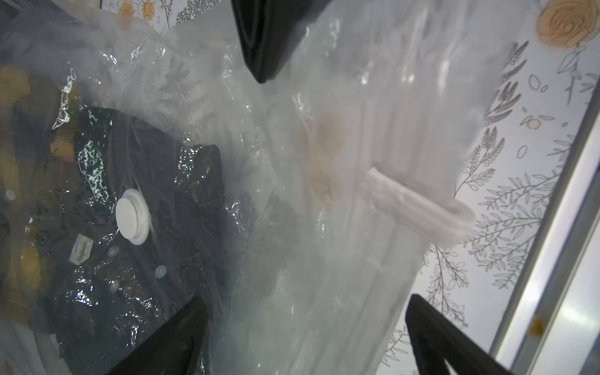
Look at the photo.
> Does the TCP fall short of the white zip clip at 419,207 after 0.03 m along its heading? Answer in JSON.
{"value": true}
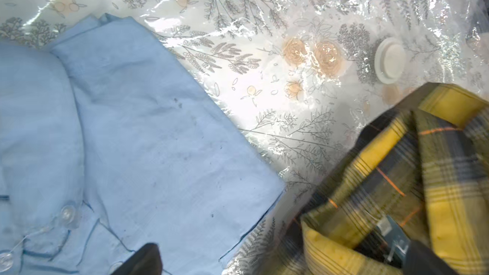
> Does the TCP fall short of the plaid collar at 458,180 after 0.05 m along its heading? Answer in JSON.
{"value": true}
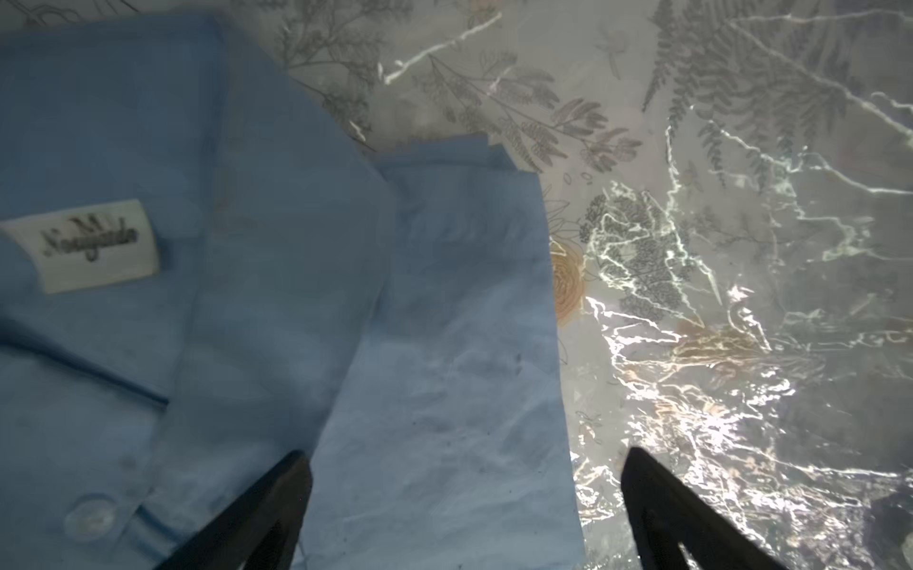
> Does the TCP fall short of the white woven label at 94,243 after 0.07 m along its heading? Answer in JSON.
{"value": false}
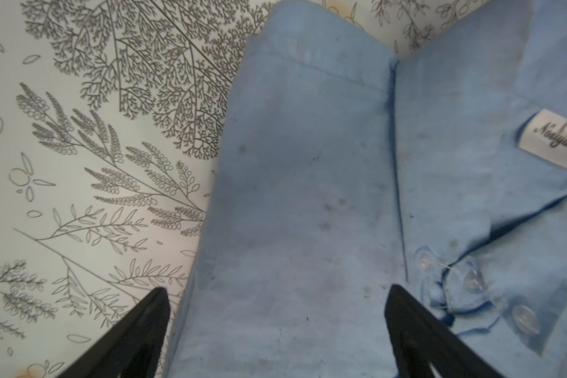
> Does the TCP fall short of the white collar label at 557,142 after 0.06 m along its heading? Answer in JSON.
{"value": false}
